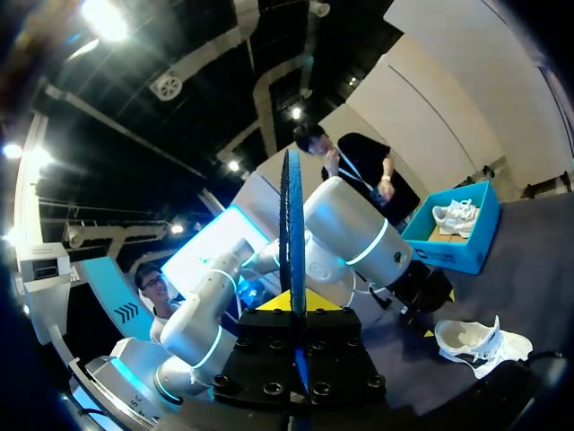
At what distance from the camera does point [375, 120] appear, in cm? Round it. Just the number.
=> 200
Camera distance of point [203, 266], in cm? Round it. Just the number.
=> 160
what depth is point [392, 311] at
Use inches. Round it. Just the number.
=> 24
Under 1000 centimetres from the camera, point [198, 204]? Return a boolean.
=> True
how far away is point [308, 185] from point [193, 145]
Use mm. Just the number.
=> 3985
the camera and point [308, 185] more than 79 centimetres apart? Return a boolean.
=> True
